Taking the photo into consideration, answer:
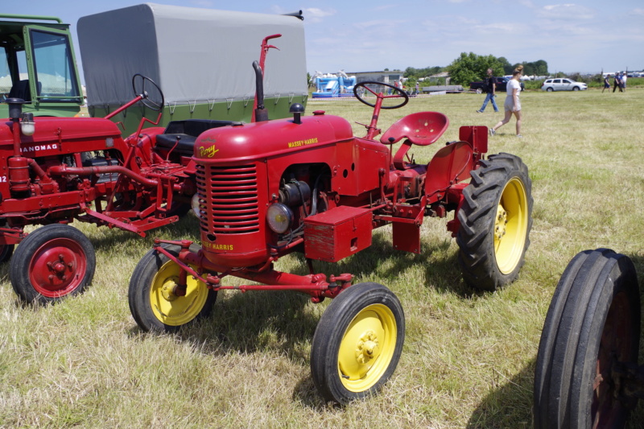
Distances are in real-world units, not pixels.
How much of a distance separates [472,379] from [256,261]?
4.18ft

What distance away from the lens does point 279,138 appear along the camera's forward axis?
274cm

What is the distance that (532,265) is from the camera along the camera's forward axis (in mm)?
4062

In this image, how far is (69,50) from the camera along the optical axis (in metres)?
6.20

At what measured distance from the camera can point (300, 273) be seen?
415cm

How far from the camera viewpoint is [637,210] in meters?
5.32

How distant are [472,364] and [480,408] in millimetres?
363

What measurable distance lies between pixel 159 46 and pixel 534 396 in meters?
7.44

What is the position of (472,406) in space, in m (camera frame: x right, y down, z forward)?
(0.72, 0.92, 2.49)

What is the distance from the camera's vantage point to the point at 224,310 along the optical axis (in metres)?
3.51

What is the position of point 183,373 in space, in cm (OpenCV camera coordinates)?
(-74, 85, 278)

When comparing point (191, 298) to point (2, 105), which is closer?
point (191, 298)

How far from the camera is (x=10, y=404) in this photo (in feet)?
8.21

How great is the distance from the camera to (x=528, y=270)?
3.99m

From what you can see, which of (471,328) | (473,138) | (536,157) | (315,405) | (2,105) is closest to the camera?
(315,405)

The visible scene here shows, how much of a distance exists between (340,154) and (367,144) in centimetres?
33

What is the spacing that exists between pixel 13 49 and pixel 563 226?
6762 mm

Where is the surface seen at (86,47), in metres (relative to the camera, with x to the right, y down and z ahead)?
(-4.05, -2.87, 8.96)

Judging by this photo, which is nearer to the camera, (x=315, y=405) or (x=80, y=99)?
(x=315, y=405)

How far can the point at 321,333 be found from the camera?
241 centimetres

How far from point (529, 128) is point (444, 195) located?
10.7 metres

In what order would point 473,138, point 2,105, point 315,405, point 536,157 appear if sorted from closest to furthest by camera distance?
point 315,405
point 473,138
point 2,105
point 536,157

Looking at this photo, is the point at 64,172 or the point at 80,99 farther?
the point at 80,99
